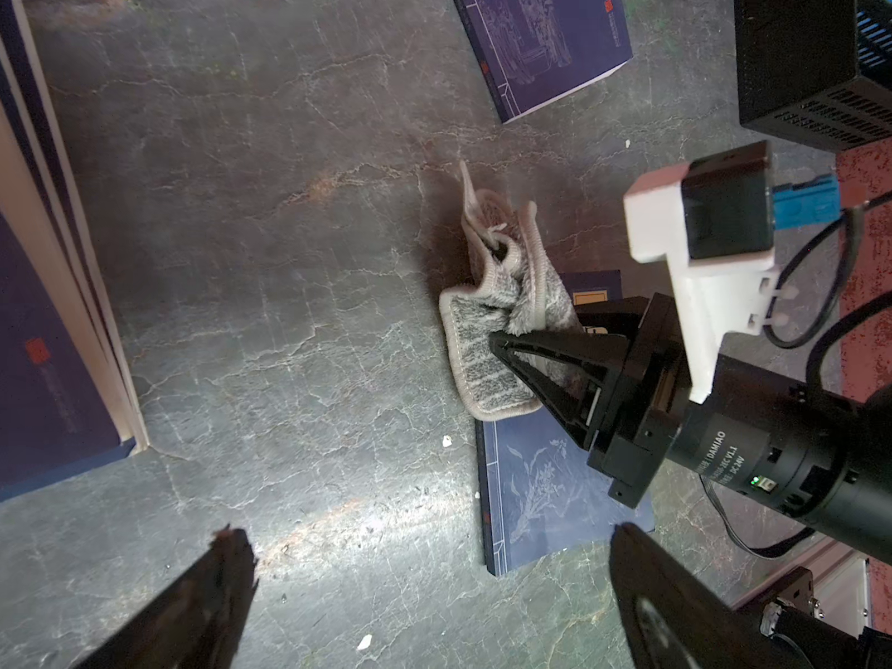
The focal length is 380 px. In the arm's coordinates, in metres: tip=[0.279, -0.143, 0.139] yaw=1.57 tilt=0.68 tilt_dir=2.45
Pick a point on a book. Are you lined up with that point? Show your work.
Book: pixel (549, 47)
Where the gripper would land, going straight down: (326, 438)
Offset right in the picture ≈ 0.157 m
Offset up in the picture ≈ 0.252 m
Picture right, in the arm's axes = (cos(yaw), sin(yaw)) = (cos(1.57), sin(1.57)) = (0.001, 1.000)
Picture up, in the arm's axes = (-sin(yaw), cos(yaw)) = (-1.000, 0.001)
Move = offset right · picture right + offset up · picture up = 0.157 · (0.001, 1.000) + 0.252 · (-1.000, 0.001) = (-0.252, 0.157) m
Goal = tip + move = (0.279, -0.143) + (-0.252, 0.157) = (0.027, 0.014) m
Distance to move = √((-0.252)² + 0.157²) = 0.297 m
Lined up (within 0.02 m)? 0.297 ≥ 0.02, so no
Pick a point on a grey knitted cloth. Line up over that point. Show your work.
Grey knitted cloth: pixel (516, 300)
Where the gripper would land, going straight down: (326, 438)
Offset right in the picture ≈ 0.086 m
Offset up in the picture ≈ 0.069 m
Picture right, in the arm's axes = (cos(yaw), sin(yaw)) = (cos(1.57), sin(1.57)) = (0.001, 1.000)
Picture up, in the arm's axes = (-sin(yaw), cos(yaw)) = (-1.000, 0.001)
Move = offset right · picture right + offset up · picture up = 0.086 · (0.001, 1.000) + 0.069 · (-1.000, 0.001) = (-0.069, 0.086) m
Goal = tip + move = (0.279, -0.143) + (-0.069, 0.086) = (0.210, -0.057) m
Distance to move = √((-0.069)² + 0.086²) = 0.110 m
Lined up already (within 0.02 m)? 0.110 ≥ 0.02, so no
